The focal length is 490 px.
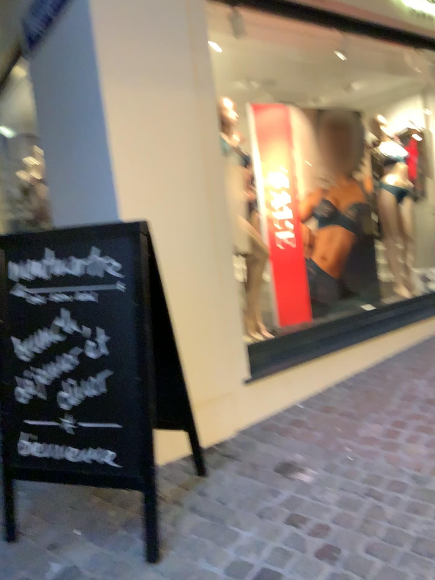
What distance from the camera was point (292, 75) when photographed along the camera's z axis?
4.52 meters

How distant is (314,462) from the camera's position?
2297 mm

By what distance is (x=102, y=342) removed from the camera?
71.6 inches

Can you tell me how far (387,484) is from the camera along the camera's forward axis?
80.9 inches

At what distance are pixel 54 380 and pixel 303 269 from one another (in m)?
2.67

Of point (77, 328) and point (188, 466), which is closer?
point (77, 328)

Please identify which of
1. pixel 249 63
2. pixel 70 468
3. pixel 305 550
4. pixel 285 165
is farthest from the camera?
pixel 249 63

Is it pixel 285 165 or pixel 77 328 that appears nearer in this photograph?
pixel 77 328

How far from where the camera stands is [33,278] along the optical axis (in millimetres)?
1924

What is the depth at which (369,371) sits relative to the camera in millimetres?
3338

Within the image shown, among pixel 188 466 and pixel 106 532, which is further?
pixel 188 466

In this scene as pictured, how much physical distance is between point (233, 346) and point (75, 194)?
4.03 feet

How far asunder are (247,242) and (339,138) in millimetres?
1658

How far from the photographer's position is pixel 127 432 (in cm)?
178

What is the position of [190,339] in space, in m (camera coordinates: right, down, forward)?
(-0.14, 0.29, 2.53)

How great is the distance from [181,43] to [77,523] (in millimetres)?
2321

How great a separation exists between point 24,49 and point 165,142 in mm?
1429

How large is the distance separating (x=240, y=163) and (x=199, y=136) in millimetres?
1062

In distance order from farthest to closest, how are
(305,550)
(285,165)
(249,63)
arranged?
(249,63) > (285,165) > (305,550)

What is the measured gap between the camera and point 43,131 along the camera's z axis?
121 inches

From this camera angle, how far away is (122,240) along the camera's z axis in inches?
70.7

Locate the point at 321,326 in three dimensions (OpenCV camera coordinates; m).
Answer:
(0.74, 0.30, 3.40)

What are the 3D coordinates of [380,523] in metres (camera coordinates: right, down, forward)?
(0.61, 0.90, 1.81)
